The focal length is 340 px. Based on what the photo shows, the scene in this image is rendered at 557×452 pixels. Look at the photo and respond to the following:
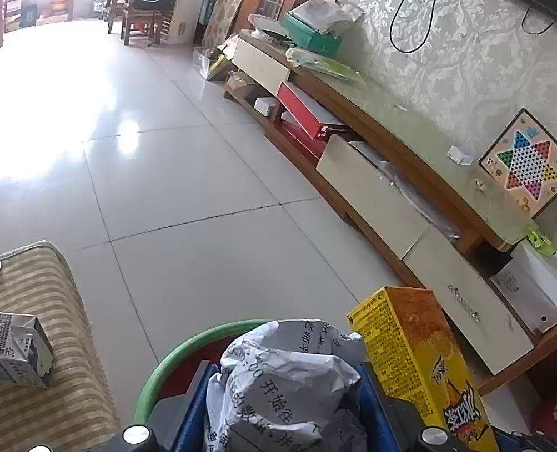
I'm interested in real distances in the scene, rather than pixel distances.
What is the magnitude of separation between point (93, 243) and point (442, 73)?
1384mm

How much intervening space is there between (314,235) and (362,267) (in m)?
0.192

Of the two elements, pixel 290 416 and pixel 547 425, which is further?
pixel 547 425

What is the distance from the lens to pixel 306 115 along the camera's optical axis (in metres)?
1.226

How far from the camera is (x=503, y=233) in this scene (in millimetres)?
772

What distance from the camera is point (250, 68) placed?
5.013 feet

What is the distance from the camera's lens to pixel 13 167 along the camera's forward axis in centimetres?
99.2

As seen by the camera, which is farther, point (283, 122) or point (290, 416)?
point (283, 122)

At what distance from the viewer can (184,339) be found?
0.735 m

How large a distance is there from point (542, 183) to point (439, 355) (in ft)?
3.650

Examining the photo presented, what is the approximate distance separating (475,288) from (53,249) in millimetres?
970

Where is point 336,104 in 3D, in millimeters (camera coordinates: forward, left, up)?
(1156, -202, 440)

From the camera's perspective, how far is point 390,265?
1.147 m

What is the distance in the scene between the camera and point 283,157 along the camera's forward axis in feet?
4.837

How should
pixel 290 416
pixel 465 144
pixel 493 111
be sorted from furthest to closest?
pixel 465 144 > pixel 493 111 > pixel 290 416

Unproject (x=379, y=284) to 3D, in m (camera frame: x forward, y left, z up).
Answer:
(1.061, -0.326, -0.185)

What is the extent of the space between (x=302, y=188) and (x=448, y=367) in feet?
3.902

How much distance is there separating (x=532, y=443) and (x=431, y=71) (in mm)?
1416

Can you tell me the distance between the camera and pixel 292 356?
95mm

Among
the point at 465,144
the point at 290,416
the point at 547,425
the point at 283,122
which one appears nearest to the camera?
the point at 290,416

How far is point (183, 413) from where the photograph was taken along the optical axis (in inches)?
3.08

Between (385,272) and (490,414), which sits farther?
(385,272)

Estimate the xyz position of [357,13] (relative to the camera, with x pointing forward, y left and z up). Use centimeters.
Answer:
(142.5, -37.3, 107.9)
